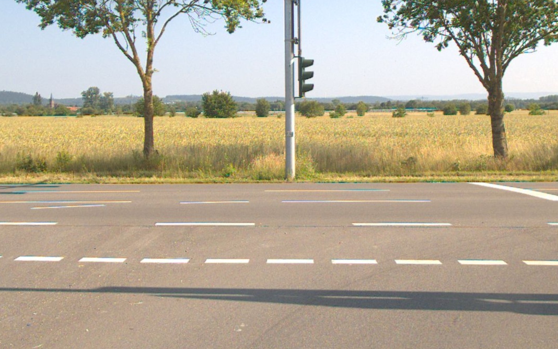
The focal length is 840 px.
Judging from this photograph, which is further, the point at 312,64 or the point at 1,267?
the point at 312,64

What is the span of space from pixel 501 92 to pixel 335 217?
69.5 ft

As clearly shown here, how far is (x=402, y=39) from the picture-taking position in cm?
3377

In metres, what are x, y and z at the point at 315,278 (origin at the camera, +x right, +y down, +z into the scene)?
(0.35, 0.95, 8.19)

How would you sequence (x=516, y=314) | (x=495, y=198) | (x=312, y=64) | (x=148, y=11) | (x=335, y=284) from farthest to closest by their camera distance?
(x=148, y=11) > (x=312, y=64) > (x=495, y=198) > (x=335, y=284) > (x=516, y=314)

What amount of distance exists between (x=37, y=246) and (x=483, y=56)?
92.0 feet

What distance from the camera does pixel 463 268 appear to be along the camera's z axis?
347 inches

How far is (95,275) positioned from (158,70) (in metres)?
25.5

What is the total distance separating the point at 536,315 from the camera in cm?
672

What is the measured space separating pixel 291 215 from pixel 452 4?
69.3ft

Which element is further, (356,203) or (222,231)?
(356,203)

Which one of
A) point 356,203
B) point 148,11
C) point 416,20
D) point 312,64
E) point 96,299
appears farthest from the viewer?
point 416,20

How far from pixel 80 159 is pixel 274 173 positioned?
34.6 feet

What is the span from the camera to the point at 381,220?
1341 cm

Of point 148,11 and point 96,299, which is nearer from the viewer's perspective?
point 96,299

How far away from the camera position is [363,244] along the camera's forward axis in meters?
10.5

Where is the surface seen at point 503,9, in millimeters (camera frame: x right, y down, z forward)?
(8505, -5942, 31594)

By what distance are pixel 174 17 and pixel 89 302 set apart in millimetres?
27278

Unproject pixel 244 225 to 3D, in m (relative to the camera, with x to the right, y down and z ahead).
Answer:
(-0.50, 0.73, 12.59)

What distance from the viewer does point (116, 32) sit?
1344 inches

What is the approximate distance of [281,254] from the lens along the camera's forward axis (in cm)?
958

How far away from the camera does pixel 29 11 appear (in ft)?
105

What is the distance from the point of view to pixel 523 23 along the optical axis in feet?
106
